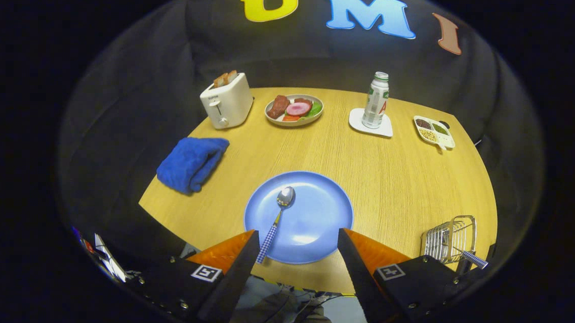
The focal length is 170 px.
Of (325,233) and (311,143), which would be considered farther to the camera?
(311,143)

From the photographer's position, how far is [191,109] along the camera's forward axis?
86.9 centimetres

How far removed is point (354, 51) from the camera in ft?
1.50

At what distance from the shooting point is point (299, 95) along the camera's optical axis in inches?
22.65

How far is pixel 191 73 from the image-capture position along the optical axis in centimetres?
75.6

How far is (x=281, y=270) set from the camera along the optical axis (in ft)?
0.77

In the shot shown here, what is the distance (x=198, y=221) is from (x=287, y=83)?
2.367ft

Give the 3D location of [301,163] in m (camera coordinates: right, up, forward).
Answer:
(0.033, -0.004, 0.393)

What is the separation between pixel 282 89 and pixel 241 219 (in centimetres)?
65.8

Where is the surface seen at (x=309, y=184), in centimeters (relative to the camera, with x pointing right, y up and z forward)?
(4.4, -5.4, 33.8)

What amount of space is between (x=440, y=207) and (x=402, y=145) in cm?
22.2

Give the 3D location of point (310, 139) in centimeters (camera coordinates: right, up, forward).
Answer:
(6.1, 7.0, 44.5)

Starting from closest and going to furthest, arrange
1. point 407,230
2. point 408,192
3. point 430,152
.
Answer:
point 407,230 → point 408,192 → point 430,152

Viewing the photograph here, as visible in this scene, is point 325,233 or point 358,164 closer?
point 325,233

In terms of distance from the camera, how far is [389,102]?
53.3 cm

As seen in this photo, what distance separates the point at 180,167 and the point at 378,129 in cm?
55.0

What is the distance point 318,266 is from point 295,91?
2.377 feet

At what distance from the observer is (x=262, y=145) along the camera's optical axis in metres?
0.46

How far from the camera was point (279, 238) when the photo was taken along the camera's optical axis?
268 mm

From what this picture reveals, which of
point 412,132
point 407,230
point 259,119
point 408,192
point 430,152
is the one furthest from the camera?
point 259,119

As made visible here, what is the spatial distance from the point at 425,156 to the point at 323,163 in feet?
0.96

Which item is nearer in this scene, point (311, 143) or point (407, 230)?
point (407, 230)

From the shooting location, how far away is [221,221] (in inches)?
12.55
